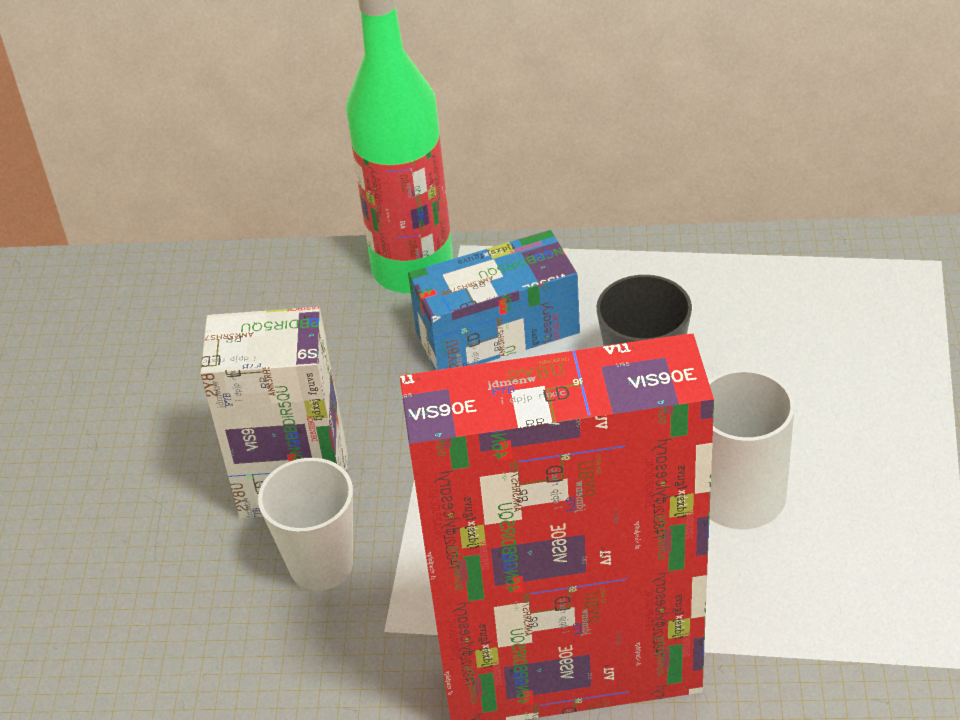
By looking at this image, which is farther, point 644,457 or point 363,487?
point 363,487

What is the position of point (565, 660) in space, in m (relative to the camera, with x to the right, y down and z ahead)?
(0.059, 0.208, 1.203)

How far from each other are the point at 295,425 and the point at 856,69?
80.4cm

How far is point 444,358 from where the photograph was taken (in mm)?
1478

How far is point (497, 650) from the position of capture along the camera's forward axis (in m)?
1.183

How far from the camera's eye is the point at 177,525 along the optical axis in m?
1.399

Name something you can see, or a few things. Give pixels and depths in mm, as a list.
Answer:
- box [495, 302]: 1454 mm

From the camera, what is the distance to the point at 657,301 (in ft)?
4.723

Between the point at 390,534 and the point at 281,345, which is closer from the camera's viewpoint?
the point at 281,345

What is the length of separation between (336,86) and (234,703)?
78.5cm

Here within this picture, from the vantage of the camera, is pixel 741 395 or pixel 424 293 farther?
pixel 424 293

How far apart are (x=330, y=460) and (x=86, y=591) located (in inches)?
8.58

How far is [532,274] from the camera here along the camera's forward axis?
146.8 cm

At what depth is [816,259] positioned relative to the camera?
1.562 metres

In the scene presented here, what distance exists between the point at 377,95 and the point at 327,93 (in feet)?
1.437

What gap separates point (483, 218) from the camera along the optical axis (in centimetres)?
197.2

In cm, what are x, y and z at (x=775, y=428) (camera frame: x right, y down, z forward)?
(23.1, 5.3, 135.4)

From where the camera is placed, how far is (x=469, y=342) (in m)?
1.476
